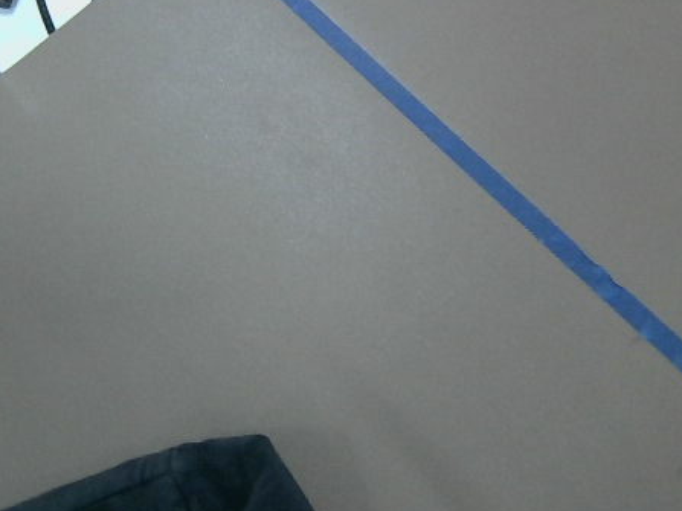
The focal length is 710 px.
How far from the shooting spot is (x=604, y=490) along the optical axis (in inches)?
10.69

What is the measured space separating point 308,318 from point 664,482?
0.15 m

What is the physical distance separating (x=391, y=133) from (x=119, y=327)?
0.15 m

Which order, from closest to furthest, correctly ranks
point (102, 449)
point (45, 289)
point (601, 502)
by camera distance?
point (601, 502)
point (102, 449)
point (45, 289)

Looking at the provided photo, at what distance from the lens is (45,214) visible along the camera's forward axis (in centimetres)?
33.5

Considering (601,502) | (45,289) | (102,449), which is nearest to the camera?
(601,502)

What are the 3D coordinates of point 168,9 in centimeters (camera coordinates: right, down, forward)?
(-9.0, -12.8, 36.2)

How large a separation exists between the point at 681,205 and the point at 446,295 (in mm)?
106

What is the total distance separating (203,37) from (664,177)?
22.8cm

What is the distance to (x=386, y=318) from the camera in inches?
11.86

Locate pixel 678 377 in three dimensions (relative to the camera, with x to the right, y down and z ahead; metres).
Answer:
(0.132, 0.048, 0.280)

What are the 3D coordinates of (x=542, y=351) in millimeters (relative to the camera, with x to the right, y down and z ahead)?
(82, 39, 289)

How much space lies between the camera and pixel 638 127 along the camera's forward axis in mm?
312

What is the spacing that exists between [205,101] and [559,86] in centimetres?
16.8

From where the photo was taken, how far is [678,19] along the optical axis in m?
0.33

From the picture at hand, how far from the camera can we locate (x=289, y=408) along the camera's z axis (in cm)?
29.5

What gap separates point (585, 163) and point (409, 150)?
77 millimetres

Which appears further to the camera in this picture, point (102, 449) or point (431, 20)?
point (431, 20)

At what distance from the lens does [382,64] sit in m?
0.34

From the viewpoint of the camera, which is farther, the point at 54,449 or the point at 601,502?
the point at 54,449

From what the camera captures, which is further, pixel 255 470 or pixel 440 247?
pixel 440 247

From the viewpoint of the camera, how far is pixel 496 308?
29.7 cm

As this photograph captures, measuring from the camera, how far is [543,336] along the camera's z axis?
0.29 m
